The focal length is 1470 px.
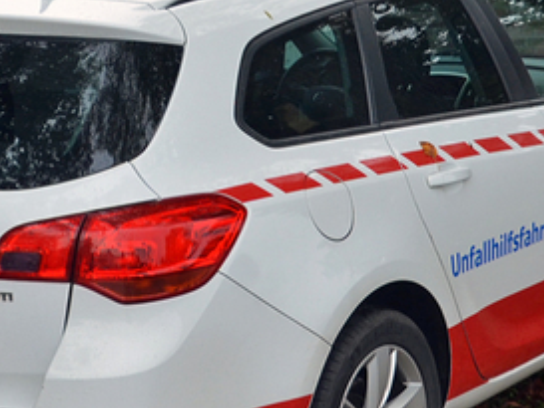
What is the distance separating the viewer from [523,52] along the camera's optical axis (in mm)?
5123

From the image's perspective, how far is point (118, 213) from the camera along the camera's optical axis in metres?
3.48

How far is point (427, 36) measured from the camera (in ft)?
15.3

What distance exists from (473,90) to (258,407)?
1556 millimetres

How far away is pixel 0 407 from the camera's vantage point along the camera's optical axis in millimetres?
3539

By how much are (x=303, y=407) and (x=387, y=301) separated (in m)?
0.55

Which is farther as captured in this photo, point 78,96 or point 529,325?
point 529,325

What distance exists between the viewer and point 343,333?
3.95 m

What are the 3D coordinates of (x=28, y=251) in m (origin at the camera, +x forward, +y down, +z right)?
(3.48, 0.11, -0.58)

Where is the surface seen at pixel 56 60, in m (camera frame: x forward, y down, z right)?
(3.74, -0.36, -0.55)

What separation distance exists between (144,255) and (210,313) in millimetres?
216

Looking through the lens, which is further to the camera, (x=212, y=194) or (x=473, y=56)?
(x=473, y=56)

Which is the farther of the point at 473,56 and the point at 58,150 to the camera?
the point at 473,56

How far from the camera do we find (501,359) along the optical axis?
4.76m

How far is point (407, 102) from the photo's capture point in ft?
14.5

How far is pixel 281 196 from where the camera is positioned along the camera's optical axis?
3751 millimetres

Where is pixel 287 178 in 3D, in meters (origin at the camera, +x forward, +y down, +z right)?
(3.80, -0.07, 0.04)

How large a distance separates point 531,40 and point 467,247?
1.09 meters

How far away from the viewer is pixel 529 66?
5.13 m

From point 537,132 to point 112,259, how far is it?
1960 mm

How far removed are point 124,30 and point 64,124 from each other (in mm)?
297
